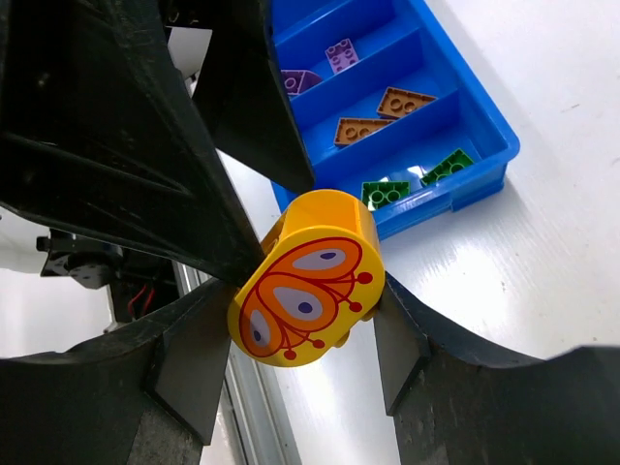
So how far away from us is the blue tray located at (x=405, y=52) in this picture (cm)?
The camera is 39.2 centimetres from the blue tray located at (x=405, y=52).
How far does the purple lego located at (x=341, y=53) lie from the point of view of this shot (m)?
Roughly 0.442 metres.
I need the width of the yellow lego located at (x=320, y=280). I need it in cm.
Just about 3.7 centimetres.
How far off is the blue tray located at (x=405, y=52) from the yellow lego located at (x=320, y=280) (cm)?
Estimated: 34.9 centimetres.
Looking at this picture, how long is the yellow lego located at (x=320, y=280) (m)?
I'd say 0.065 metres.
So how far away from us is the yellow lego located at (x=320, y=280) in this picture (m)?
The yellow lego located at (x=320, y=280) sits about 0.119 metres away.
